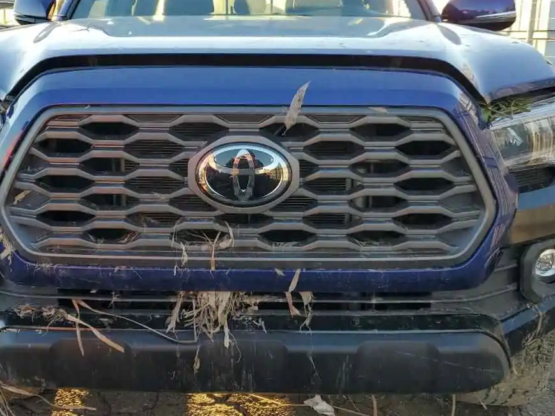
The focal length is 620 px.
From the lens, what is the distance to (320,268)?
172cm

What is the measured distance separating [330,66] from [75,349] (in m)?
1.05

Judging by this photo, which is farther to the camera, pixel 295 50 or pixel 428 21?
pixel 428 21

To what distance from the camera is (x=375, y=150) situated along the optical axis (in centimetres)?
170

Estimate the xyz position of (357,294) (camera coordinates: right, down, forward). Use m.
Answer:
(0.23, 0.25, 1.80)

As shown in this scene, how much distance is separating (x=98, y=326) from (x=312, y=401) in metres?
1.16

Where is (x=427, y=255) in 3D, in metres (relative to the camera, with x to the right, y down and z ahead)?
(0.41, 0.13, 1.76)

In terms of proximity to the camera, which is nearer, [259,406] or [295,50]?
[295,50]

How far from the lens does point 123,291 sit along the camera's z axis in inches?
69.0

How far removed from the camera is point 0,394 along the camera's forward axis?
1986mm

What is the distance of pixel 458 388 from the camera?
177 centimetres

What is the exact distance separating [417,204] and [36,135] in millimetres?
1061

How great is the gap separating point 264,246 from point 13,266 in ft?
2.30

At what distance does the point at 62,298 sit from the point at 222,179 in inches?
22.9

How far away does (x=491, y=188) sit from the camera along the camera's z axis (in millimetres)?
1742

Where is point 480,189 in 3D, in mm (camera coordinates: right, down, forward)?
(554, -52, 1739)

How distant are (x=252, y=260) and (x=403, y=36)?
0.93m

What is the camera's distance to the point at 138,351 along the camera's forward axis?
5.50ft

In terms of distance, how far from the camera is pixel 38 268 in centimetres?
170

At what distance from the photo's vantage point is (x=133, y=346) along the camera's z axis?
66.1 inches
